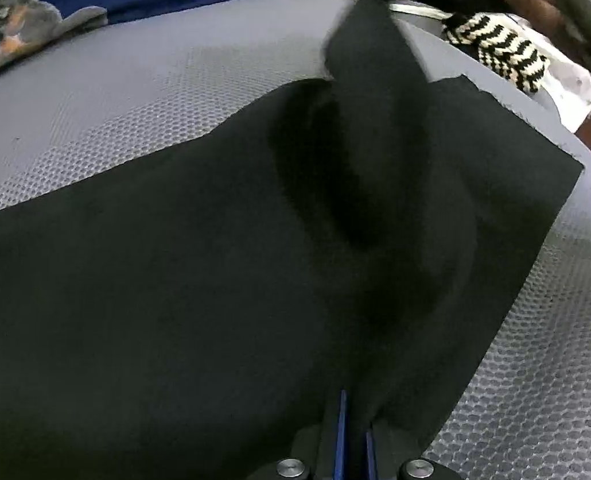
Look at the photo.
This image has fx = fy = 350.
range the surface at (x=366, y=363) to the surface at (x=142, y=47): 37.6 cm
the surface at (x=85, y=158) depth from viewpoint: 19.6 cm
proximity winner the surface at (x=510, y=50) vs the surface at (x=172, y=457): the surface at (x=172, y=457)
dist the surface at (x=172, y=457) to the surface at (x=510, y=50): 94.5 cm
lens-to-surface at (x=316, y=440) distance: 8.2 cm
